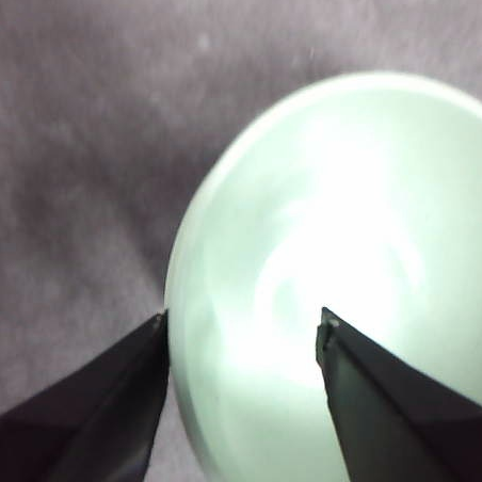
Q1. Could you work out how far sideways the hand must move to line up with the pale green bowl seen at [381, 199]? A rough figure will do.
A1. right: 5 centimeters

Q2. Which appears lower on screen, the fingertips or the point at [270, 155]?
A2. the fingertips

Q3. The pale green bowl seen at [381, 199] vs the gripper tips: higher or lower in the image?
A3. higher

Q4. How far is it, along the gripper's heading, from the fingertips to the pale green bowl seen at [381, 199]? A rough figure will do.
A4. 7 centimeters

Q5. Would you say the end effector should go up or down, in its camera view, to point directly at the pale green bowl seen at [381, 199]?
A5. up

